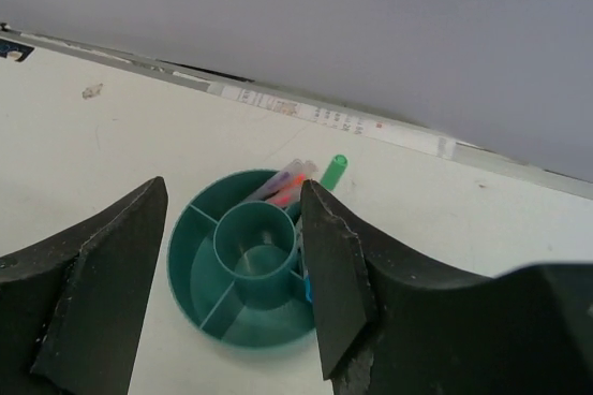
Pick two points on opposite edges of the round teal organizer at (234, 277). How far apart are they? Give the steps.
True size ~ 14.7 cm
Opposite edges: (225, 178), (247, 347)
Apparent size = sqrt((247 - 225)**2 + (347 - 178)**2) = 170 px
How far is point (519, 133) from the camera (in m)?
0.460
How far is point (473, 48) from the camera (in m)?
0.403
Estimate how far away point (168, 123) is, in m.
0.544
